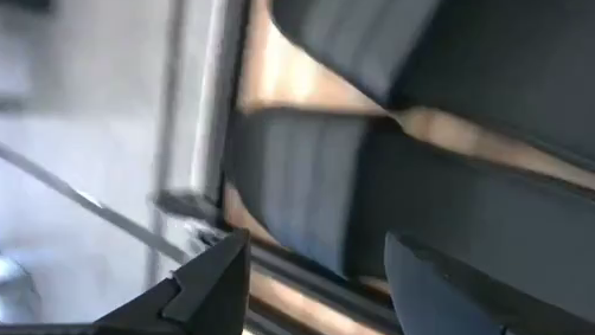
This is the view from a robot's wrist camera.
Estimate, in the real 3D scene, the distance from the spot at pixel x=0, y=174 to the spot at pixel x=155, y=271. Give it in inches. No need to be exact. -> 71 inches
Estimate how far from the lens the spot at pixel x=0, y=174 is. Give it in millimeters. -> 2688 millimeters
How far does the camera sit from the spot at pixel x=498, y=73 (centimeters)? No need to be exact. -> 21 centimeters
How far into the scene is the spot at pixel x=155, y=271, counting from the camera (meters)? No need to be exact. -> 1.77 meters
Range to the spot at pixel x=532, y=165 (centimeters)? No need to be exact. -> 21 centimeters
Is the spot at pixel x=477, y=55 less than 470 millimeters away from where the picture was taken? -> yes
